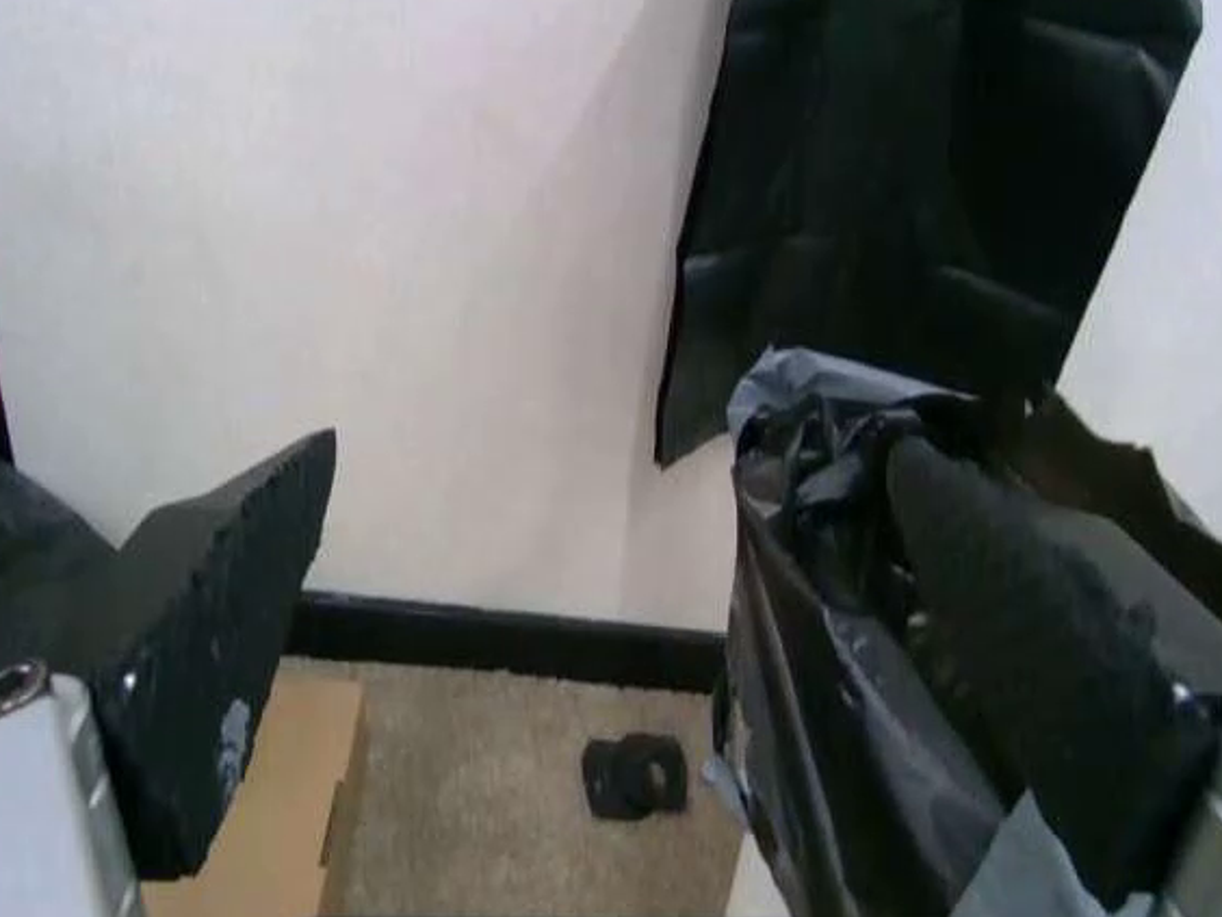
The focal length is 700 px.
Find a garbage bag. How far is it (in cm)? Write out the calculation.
Pixel: (939, 107)
Edge pixels: (692, 198), (1129, 198)
Size in the image = 1129 - 692 = 437 px
Actual size ~ 26.3 cm
Depth = focal length * actual size / size in the image = 700 * 26.3 / 437 = 42.1 cm
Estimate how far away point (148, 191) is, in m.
0.47
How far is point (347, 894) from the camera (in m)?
0.48
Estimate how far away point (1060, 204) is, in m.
0.43
